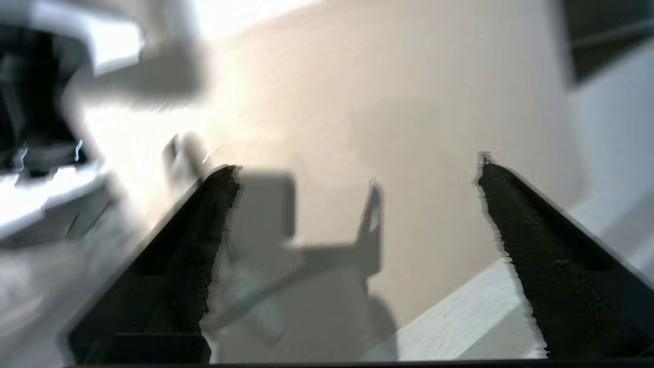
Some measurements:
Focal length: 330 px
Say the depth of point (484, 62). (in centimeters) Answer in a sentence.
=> Point (484, 62) appears at a camera distance of 25.8 cm.
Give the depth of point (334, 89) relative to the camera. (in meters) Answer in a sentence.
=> The distance between the lens and point (334, 89) is 0.223 m.
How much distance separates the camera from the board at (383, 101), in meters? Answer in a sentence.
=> Measured from the camera, the board at (383, 101) is 0.235 m away.
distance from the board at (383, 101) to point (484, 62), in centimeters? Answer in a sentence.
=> The direct distance between the board at (383, 101) and point (484, 62) works out to 9.5 cm.
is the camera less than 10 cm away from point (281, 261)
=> No
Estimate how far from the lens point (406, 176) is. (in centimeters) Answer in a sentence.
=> The camera sees point (406, 176) at a depth of 24.9 cm.
